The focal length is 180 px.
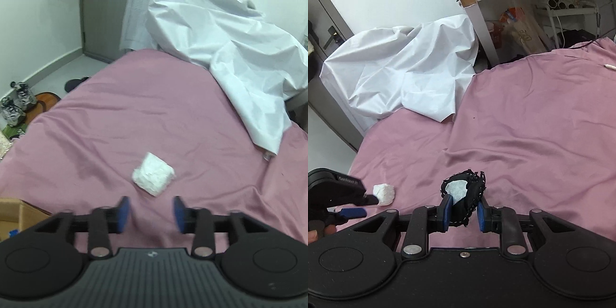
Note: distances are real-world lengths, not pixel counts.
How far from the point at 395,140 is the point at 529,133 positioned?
0.323m

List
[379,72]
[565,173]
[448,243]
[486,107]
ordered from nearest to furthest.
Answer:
[565,173]
[448,243]
[486,107]
[379,72]

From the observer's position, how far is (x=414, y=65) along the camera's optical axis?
543 millimetres

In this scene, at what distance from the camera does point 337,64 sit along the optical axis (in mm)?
508

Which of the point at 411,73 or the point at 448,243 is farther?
the point at 411,73

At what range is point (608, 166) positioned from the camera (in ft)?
0.515

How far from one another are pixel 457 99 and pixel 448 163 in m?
0.159

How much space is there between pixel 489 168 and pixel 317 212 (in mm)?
244

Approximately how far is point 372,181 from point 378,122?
0.268 metres

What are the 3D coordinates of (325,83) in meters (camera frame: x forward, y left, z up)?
(0.533, 0.575, 0.298)

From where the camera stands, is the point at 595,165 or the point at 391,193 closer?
the point at 595,165

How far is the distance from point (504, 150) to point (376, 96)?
0.513 m

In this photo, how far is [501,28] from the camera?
0.545 metres

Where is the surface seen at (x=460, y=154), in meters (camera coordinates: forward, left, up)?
(0.285, 0.003, -0.001)

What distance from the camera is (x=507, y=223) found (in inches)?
3.06

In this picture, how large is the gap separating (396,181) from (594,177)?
1.091 feet

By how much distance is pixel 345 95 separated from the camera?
1.698 feet

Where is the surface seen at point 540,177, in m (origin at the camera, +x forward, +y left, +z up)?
(0.197, -0.095, -0.027)

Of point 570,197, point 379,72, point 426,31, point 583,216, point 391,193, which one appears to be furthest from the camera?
point 379,72

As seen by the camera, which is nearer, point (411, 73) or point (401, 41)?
point (411, 73)

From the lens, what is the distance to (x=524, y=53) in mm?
719

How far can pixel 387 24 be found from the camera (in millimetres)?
677

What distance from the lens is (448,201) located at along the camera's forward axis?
0.114 metres
